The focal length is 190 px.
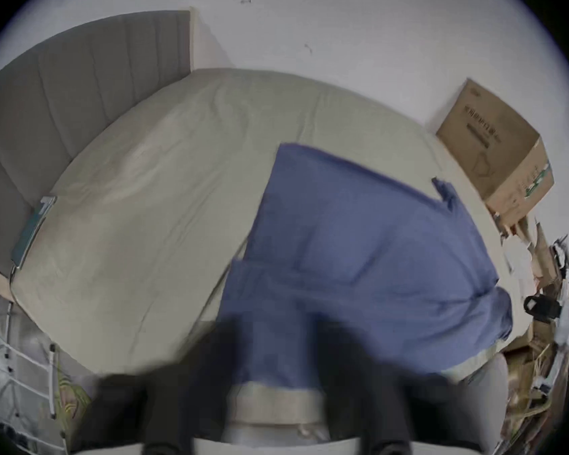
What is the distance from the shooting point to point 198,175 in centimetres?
26.8

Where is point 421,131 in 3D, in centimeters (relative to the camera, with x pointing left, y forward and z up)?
(-72.4, 76.3, 51.5)

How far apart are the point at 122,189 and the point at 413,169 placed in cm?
65.1

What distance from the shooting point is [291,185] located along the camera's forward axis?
29.1cm

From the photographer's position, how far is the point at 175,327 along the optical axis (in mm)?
154

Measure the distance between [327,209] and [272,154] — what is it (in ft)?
0.47

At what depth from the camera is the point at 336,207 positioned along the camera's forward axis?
0.922 feet

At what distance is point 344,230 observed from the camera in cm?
25.3

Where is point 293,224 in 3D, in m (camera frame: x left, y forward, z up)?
(-0.012, 0.250, 0.003)

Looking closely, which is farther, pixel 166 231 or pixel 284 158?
pixel 284 158

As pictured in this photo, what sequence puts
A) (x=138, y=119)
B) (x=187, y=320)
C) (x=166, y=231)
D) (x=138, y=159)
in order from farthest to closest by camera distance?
1. (x=138, y=119)
2. (x=138, y=159)
3. (x=166, y=231)
4. (x=187, y=320)

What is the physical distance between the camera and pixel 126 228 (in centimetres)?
19.8

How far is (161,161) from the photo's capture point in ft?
0.90

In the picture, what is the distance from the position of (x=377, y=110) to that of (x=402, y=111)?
354mm

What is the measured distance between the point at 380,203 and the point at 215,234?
265mm

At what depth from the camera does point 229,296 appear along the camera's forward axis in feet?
0.60

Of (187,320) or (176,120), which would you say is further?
(176,120)

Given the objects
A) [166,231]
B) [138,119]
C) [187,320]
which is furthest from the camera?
[138,119]

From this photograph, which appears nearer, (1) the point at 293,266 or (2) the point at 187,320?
(2) the point at 187,320

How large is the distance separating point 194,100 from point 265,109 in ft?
0.70

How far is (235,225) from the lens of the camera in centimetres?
23.3

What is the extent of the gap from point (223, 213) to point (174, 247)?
76 mm

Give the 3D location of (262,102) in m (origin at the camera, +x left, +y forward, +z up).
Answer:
(0.059, 0.464, 0.353)
